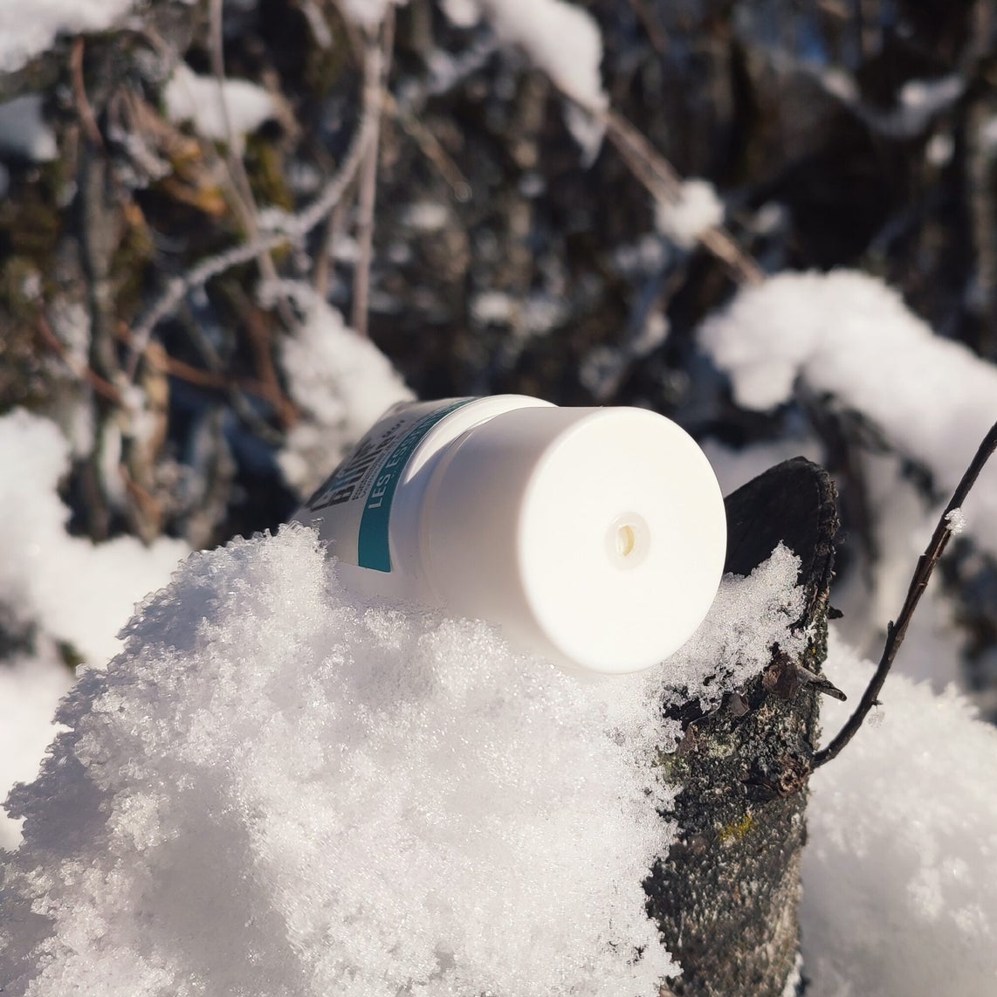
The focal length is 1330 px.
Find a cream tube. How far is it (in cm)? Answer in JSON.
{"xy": [532, 525], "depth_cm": 19.2}
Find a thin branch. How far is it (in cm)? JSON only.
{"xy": [940, 548], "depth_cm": 20.1}
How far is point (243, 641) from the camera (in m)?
0.20
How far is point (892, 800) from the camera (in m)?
0.25
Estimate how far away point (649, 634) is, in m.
0.20
